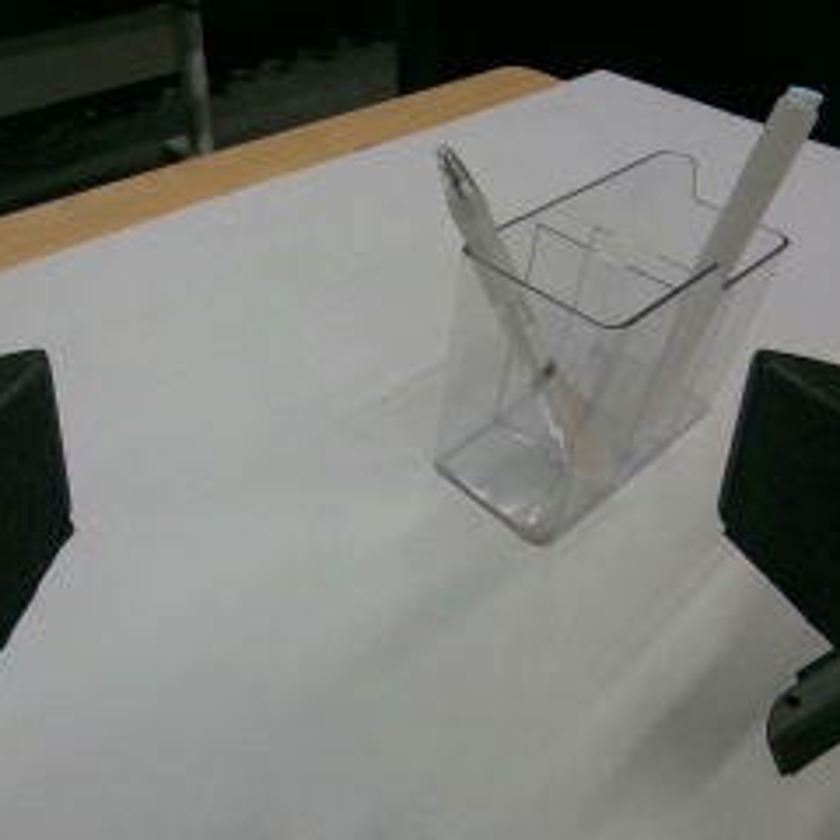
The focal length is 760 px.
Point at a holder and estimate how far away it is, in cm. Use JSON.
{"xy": [642, 327], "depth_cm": 22.7}
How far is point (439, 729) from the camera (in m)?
0.236
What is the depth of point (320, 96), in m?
2.447
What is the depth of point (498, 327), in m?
0.254
